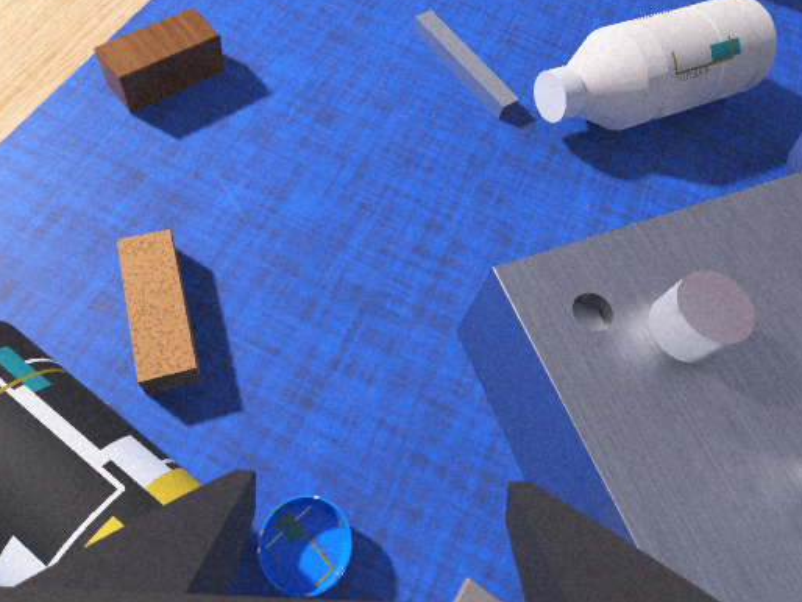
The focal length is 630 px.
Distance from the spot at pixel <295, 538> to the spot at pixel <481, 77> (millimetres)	284
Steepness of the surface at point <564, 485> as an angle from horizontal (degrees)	90
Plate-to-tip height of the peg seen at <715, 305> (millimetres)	22
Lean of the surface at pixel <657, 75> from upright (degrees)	46
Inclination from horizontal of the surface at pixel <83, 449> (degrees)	30
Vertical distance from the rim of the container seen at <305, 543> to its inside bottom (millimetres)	13
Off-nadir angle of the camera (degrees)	26
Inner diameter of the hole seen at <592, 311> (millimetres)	17
